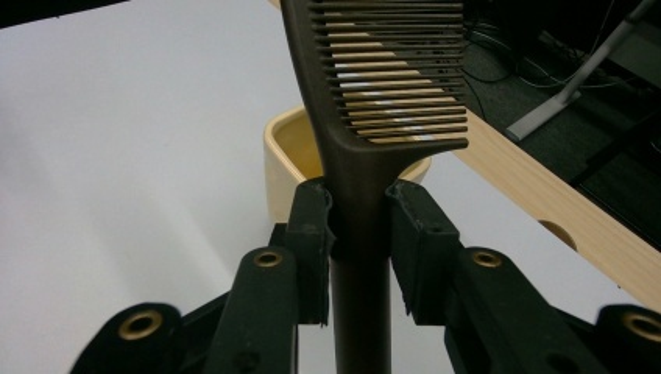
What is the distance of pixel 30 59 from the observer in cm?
36.2

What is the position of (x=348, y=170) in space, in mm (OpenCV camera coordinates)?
(5, -4, 95)

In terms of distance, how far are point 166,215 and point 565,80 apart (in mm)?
1822

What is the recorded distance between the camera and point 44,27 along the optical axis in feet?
1.289

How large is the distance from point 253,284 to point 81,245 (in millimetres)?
264

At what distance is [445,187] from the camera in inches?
12.78

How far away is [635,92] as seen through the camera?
149.4 cm

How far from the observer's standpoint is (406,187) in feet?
0.319

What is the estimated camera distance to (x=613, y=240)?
1.110ft

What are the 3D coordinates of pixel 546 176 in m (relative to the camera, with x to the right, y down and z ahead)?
(0.243, -0.011, 0.378)

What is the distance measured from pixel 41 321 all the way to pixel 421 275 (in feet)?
0.890

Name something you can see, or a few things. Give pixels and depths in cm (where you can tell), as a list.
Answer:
- comb (367, 94): 9.7 cm
- cup (287, 148)

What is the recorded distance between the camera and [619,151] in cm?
89.2

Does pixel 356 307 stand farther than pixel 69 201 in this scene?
No

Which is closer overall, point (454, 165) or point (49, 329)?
point (49, 329)

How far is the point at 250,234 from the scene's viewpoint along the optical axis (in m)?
0.277

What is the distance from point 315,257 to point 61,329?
245mm

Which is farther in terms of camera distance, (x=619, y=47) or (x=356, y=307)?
(x=619, y=47)
